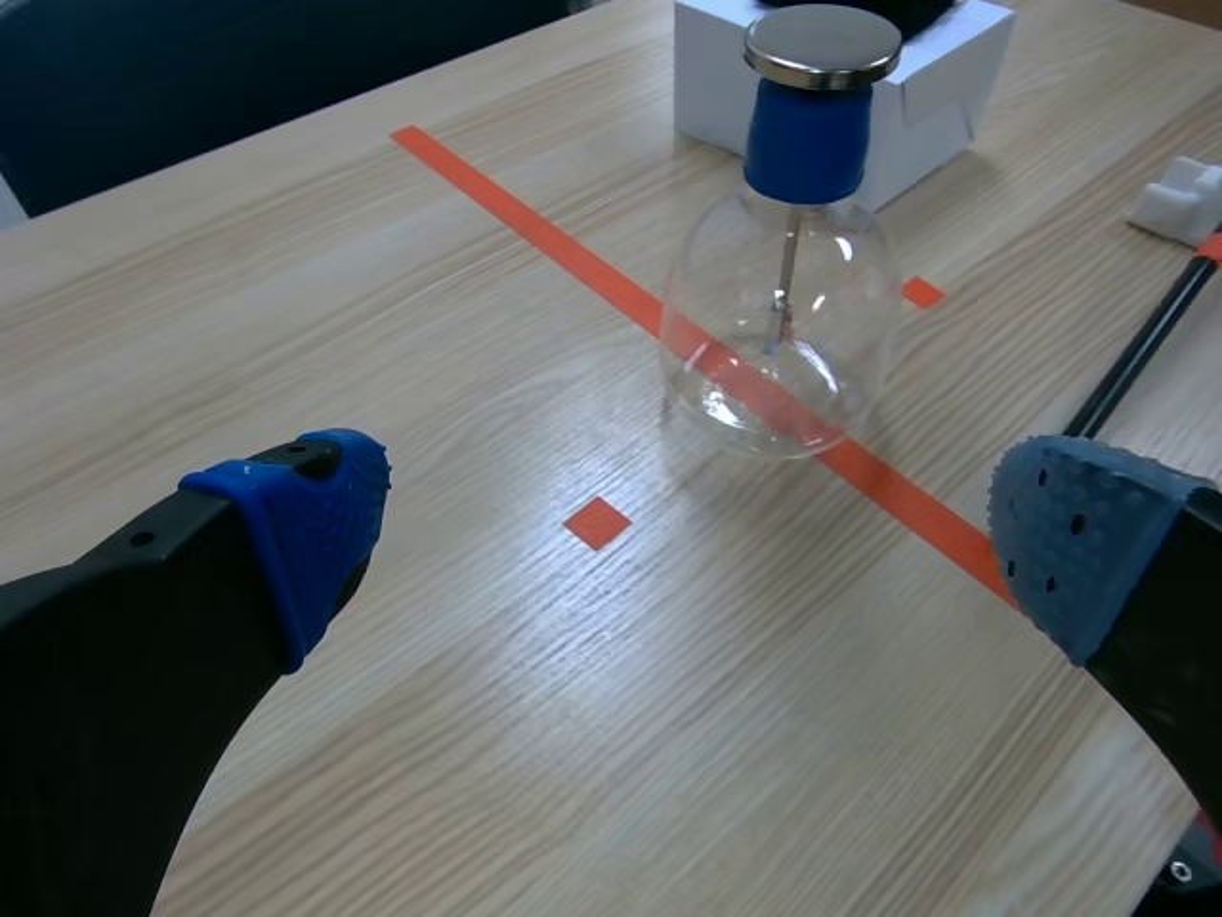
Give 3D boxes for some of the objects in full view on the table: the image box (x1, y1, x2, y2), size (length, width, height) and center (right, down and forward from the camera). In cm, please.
clear glass jar: [659, 185, 901, 457]; [8.6, 4.3, 10.1]; [6.2, -4.3, 28.7] cm

